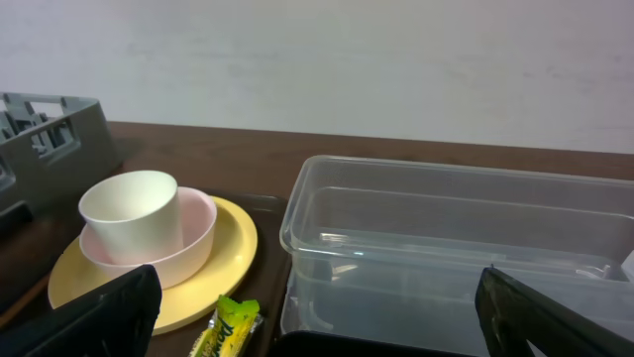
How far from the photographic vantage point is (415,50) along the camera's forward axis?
20.68 inches

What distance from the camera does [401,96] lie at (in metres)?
0.57

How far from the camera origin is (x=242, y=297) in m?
0.29

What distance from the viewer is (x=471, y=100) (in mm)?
555

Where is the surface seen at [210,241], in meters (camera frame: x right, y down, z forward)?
(-0.099, 0.061, 0.307)

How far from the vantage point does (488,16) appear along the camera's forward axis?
0.49m

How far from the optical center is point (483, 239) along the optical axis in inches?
13.32

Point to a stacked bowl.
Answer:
(198, 233)

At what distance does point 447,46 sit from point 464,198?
317mm

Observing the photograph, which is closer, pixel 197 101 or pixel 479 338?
pixel 479 338

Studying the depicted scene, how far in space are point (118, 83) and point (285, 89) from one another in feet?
1.08

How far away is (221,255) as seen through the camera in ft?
1.08

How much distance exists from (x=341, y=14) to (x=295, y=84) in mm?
139

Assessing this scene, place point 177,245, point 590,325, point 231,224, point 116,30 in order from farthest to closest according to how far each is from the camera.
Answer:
1. point 116,30
2. point 231,224
3. point 177,245
4. point 590,325

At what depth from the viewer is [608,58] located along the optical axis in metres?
0.50

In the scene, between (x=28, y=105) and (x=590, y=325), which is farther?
(x=28, y=105)

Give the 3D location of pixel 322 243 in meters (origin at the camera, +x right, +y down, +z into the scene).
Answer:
(0.009, 0.069, 0.339)

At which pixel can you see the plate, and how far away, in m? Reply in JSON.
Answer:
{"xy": [233, 243], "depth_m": 0.343}

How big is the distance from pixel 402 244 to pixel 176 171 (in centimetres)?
34.6
